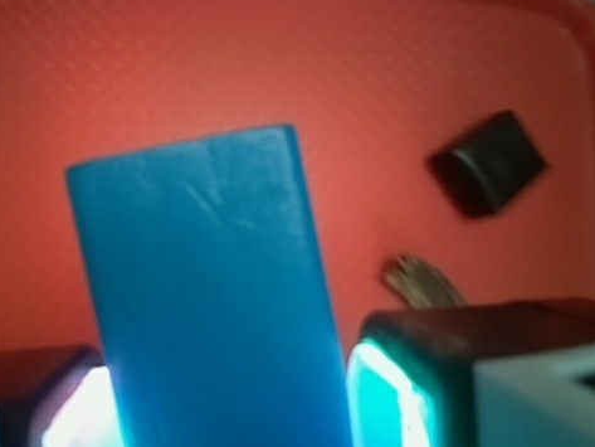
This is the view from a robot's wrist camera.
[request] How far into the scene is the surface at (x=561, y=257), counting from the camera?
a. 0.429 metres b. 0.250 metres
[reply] b
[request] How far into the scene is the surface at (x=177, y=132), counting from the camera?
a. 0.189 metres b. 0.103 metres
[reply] a
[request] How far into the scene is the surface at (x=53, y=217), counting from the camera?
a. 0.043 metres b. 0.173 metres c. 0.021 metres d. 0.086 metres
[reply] b
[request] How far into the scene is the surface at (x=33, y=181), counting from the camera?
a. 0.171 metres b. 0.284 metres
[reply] a
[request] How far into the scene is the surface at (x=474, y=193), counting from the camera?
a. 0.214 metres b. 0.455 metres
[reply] a
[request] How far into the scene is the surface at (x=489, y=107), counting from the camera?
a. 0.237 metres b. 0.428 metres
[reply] a
